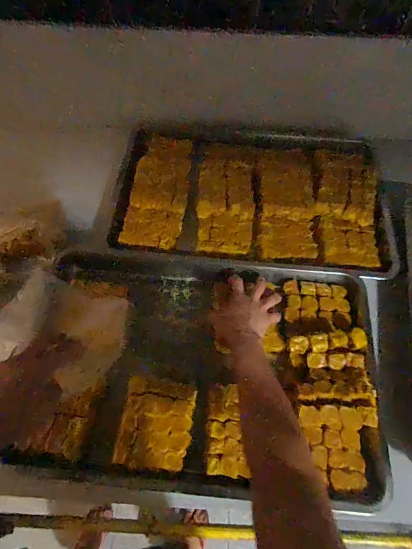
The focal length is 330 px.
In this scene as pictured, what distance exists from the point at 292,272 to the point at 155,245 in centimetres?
28.2

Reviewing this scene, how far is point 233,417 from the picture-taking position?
1.700 ft

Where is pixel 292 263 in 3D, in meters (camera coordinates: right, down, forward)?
(0.172, -0.020, 0.671)

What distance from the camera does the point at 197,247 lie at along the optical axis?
0.698m

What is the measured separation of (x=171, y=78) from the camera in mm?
812

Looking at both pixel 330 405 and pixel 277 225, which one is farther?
pixel 277 225

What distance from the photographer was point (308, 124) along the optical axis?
815 mm

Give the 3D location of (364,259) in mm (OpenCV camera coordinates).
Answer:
(320, -29, 682)

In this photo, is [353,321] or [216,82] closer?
[353,321]

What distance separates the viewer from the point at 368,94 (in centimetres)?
75.0

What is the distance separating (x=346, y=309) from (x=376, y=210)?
262mm

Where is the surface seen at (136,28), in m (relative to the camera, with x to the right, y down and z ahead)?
(-0.149, -0.525, 0.739)

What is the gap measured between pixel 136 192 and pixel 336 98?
50.0 centimetres

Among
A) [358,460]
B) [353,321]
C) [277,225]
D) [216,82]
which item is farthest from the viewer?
[216,82]

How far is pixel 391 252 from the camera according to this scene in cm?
70.1

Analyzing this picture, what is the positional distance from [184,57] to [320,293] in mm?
617

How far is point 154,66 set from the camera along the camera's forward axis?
0.791m

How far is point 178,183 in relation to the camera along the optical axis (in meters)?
0.748

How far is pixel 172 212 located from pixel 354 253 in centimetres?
38.8

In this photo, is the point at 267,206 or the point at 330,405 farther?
the point at 267,206

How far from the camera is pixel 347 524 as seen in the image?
633 millimetres

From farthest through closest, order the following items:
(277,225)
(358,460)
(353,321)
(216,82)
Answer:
1. (216,82)
2. (277,225)
3. (353,321)
4. (358,460)

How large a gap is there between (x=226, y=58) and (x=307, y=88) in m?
0.199
